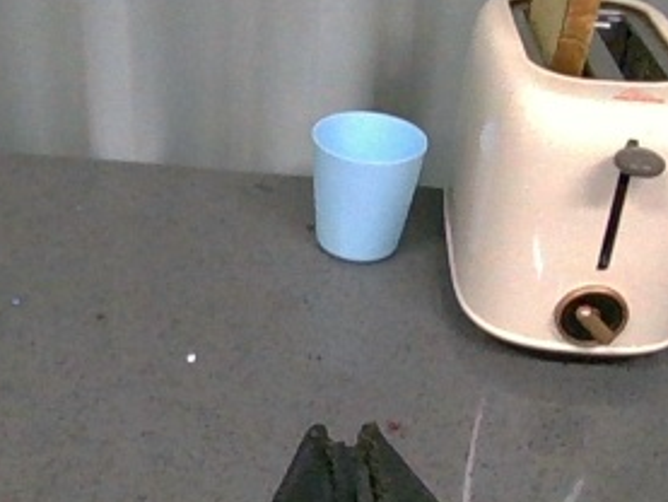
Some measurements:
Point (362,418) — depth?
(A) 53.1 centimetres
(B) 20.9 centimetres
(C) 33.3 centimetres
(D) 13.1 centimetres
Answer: A
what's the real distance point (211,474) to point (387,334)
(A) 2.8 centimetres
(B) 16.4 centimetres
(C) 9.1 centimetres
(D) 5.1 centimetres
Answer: B
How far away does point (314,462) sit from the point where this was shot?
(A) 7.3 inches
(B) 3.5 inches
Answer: B
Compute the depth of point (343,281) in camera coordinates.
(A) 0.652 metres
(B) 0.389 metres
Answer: A
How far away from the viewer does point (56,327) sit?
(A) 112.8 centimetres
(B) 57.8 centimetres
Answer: B
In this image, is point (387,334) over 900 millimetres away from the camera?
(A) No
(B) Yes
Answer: A
